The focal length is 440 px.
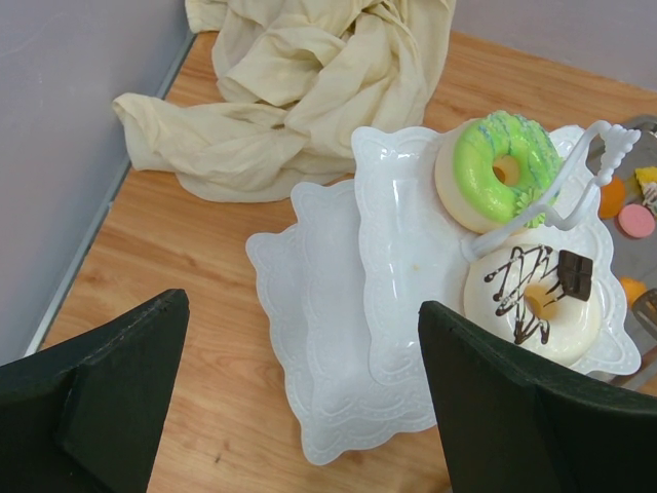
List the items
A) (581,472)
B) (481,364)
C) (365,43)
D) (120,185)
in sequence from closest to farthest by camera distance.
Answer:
1. (581,472)
2. (481,364)
3. (365,43)
4. (120,185)

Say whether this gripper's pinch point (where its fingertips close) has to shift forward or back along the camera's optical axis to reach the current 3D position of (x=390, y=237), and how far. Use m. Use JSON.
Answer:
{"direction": "forward", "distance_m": 0.101}

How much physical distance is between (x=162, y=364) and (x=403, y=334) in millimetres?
139

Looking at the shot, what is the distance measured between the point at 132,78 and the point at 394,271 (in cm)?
45.2

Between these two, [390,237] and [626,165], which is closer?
[390,237]

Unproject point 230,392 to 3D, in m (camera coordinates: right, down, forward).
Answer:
(-0.102, 0.151, 0.452)

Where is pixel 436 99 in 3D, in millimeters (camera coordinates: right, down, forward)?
(145, -199, 609)

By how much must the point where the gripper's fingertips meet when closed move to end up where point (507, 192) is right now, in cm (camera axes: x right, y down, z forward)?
(10.4, -4.9, 9.1)

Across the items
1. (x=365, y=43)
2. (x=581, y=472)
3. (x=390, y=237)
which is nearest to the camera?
(x=581, y=472)

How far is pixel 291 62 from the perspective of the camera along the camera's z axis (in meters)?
0.513

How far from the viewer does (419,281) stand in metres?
0.247

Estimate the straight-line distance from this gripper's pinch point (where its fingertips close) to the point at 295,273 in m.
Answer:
0.315

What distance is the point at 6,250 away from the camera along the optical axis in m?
0.400

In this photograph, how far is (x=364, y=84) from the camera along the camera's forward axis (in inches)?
19.36

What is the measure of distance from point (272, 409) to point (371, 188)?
0.293m

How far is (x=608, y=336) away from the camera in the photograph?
0.241 meters

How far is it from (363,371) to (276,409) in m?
0.156

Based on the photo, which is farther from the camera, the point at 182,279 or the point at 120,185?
the point at 120,185

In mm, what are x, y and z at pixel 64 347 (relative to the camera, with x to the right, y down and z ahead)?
(-57, 22, 91)

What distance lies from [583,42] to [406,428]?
22.91 inches

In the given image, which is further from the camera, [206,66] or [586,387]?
[206,66]

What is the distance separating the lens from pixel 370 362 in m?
0.224

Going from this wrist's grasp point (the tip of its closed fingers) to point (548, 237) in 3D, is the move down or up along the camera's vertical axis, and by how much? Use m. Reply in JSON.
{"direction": "up", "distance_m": 0.025}

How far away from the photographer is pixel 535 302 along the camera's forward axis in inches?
8.86

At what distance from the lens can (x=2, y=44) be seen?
13.09 inches

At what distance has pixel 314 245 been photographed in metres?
0.356

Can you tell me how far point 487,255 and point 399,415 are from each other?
0.152 metres
